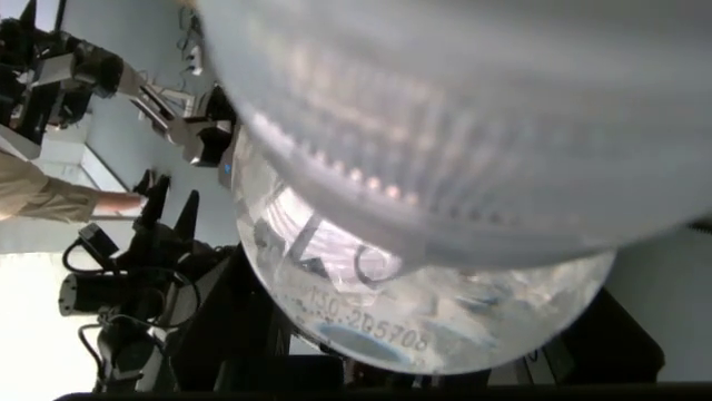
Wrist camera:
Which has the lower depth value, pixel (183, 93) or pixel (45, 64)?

The nearer one is pixel (45, 64).

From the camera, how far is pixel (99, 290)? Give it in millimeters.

Roughly 480 mm.

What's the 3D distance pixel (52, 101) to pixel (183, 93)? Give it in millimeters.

It's about 1295 mm.

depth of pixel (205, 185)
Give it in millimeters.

Pixel (205, 185) sits about 2058 mm away.

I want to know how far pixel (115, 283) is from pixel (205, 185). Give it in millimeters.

Around 1662 mm.

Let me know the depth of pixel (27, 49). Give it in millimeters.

Its depth is about 974 mm.

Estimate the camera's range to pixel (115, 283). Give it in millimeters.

491 mm, roughly.

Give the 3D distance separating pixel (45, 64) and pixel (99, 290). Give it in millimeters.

Just about 903 mm.

